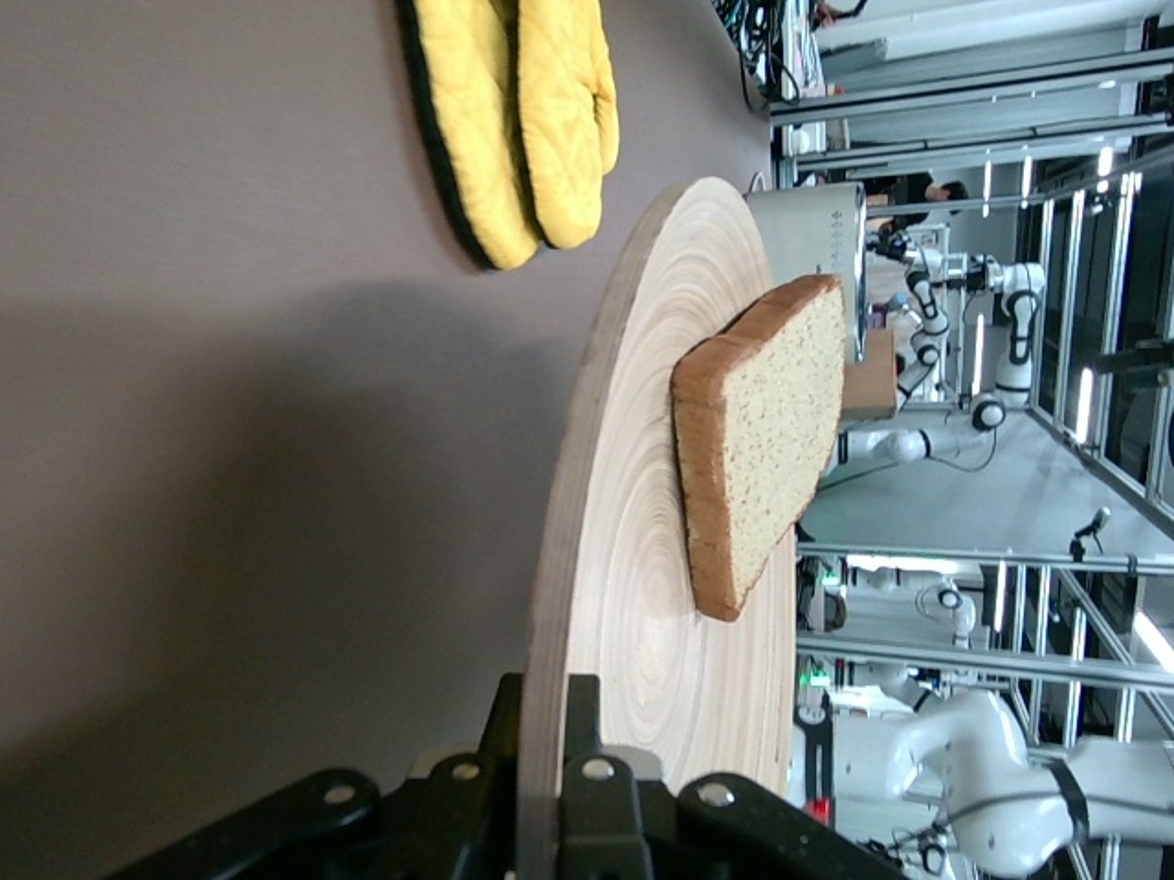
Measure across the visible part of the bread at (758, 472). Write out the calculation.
Actual span ~ 11.6 cm
Endpoints: (758, 301), (758, 578)
Apparent span = 578 - 301 = 277 px
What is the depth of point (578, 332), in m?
0.460
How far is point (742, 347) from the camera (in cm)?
24.5
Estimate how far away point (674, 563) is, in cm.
26.6
